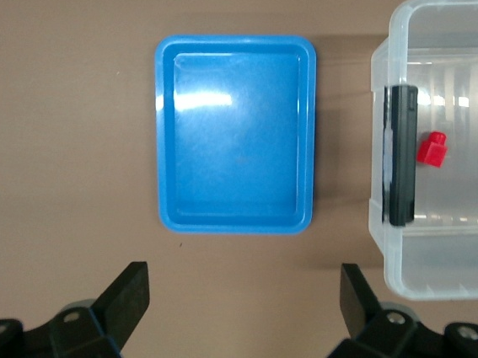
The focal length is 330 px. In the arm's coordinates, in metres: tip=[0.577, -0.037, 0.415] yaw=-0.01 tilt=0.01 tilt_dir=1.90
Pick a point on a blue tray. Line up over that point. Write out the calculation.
Blue tray: pixel (237, 143)
Spot straight below the gripper: (260, 175)
Gap right in the image ≈ -0.039 m
Gap up in the image ≈ 0.058 m
Image right, in the arm's axes = (cos(yaw), sin(yaw)) = (cos(-0.01), sin(-0.01)) = (1.000, -0.010)
Image up, in the arm's axes = (-sin(yaw), cos(yaw)) = (0.010, 1.000)
Move = gap right × image right + gap up × image up = -0.039 × (1.000, -0.010) + 0.058 × (0.010, 1.000) = (-0.038, 0.058) m
Target = tip + move = (0.577, -0.037) + (-0.038, 0.058) = (0.539, 0.021) m
Length of the move = √((-0.038)² + 0.058²) = 0.069 m
Lined up already (within 0.02 m)? 0.069 ≥ 0.02, so no
